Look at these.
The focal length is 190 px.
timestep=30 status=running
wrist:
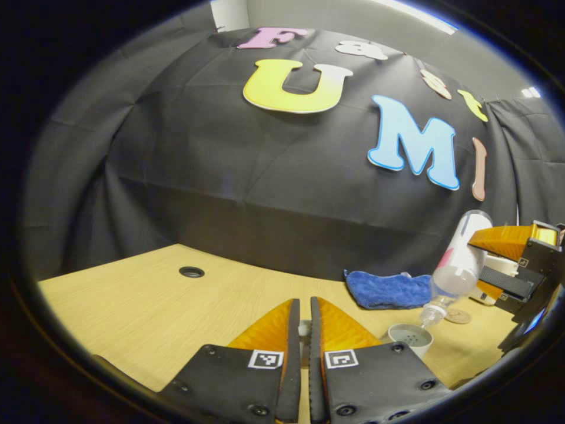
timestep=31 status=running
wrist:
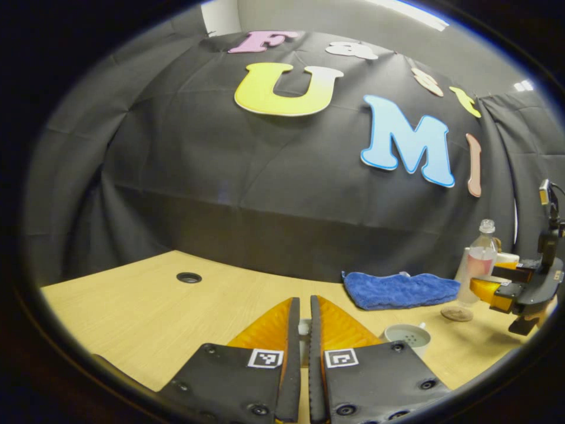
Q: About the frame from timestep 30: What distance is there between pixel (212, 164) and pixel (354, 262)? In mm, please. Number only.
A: 517
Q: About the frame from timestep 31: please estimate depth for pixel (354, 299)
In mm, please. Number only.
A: 367
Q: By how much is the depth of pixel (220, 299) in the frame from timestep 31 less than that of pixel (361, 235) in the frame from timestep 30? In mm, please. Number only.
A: 176
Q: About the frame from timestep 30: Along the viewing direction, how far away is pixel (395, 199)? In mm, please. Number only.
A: 479
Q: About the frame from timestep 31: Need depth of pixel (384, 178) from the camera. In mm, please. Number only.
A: 487
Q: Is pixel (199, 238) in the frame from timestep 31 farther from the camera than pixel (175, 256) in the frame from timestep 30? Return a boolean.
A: true
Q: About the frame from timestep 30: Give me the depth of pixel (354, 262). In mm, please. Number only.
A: 501
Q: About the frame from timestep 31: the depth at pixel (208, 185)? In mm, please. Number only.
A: 494
